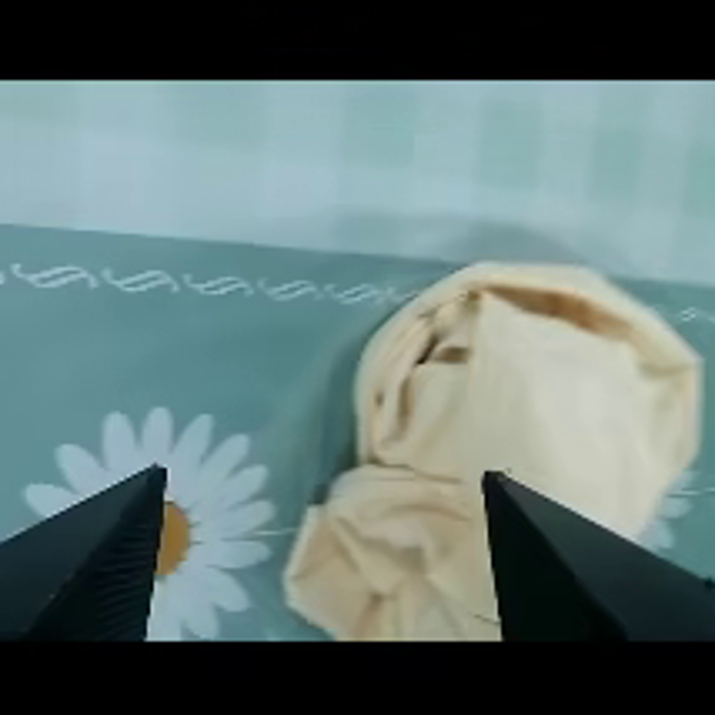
1. Tell me how far into the scene the spot at pixel (222, 539) sits, measured from the camera.
Estimated at 0.358 meters.
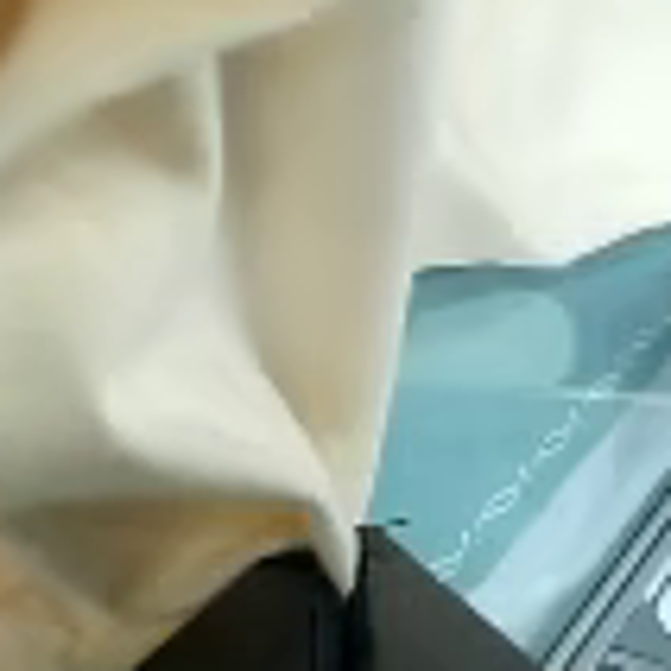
2. Tell me how far into the scene the spot at pixel (408, 477) sits, measured from the camera.
Estimated at 0.368 meters.
